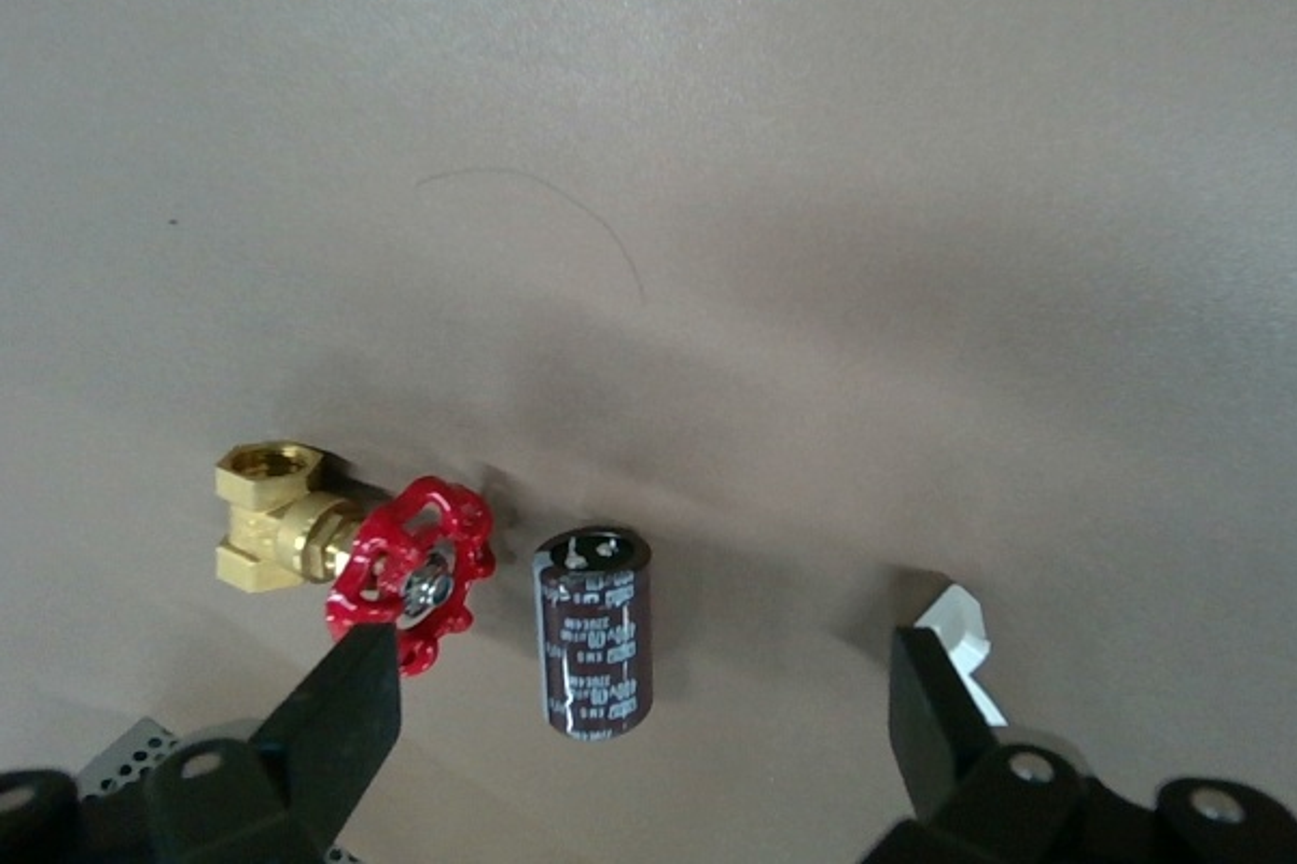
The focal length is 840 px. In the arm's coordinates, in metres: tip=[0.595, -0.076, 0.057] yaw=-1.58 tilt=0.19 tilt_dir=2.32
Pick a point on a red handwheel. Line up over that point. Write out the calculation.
Red handwheel: at (356, 552)
Where the gripper would land: (689, 537)
Error right in the image ≈ -0.070 m
Error up in the image ≈ 0.013 m
Image right, in the arm's axes = (cos(yaw), sin(yaw)) = (cos(-1.58), sin(-1.58)) = (-0.009, -1.000)
Image up, in the arm's axes = (-sin(yaw), cos(yaw)) = (1.000, -0.009)
Move = error right × image right + error up × image up = -0.070 × (-0.009, -1.000) + 0.013 × (1.000, -0.009) = (0.014, 0.070) m
Target = tip + move = (0.595, -0.076) + (0.014, 0.070) = (0.609, -0.006) m
Length of the move = √(0.014² + 0.070²) = 0.071 m
Lined up already (within 0.02 m)? 0.071 ≥ 0.02, so no
